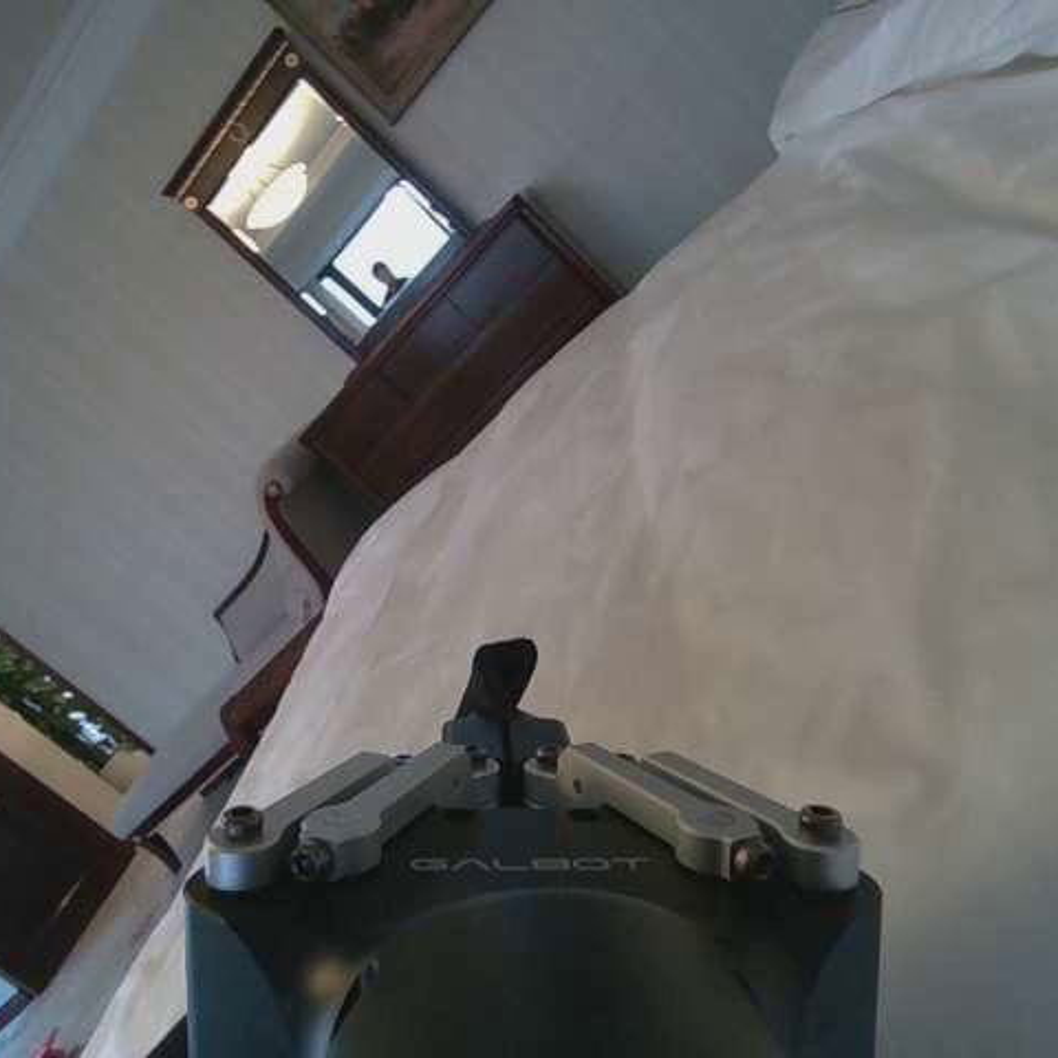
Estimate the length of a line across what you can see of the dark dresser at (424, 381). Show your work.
Real span ≈ 114.9 cm
Edge pixels: (334, 468), (568, 243)
Apparent span = √((568 - 334)² + (468 - 243)²) = 325 px
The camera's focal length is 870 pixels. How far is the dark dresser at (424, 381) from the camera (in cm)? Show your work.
Distance = focal length · real span / apparent span = 870 · 114.9 / 325 = 307.6 cm
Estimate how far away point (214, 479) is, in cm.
383.1
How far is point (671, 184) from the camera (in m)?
3.11
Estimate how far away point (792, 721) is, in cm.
33.7
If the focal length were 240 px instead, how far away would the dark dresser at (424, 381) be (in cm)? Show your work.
Distance = focal length · real span / apparent span = 240 · 114.9 / 325 = 84.8 cm
